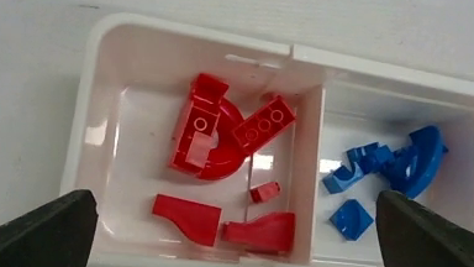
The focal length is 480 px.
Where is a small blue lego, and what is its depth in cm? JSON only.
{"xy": [352, 219], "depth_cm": 25.5}
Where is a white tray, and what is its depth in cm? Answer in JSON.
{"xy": [352, 101], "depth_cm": 24.9}
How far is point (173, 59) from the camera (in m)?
0.22
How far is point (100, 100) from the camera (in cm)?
21.0
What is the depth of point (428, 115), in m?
0.26
